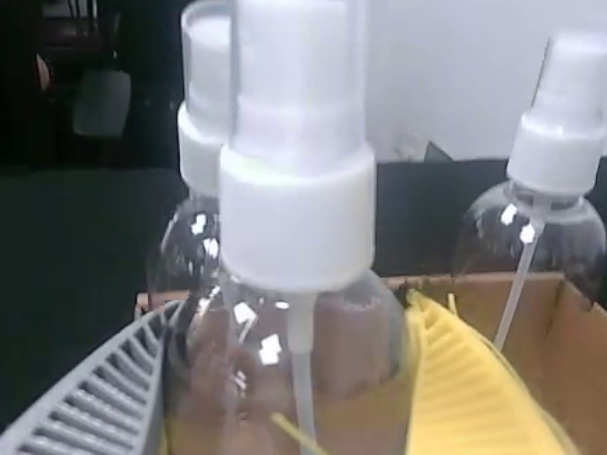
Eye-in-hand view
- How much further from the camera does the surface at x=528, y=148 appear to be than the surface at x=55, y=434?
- The surface at x=528, y=148 is 74 mm farther back.
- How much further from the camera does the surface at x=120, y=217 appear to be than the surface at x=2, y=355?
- The surface at x=120, y=217 is 109 mm farther back.
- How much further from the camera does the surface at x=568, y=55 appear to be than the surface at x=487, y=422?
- The surface at x=568, y=55 is 58 mm farther back.
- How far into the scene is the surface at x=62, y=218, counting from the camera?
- 361 mm, roughly.
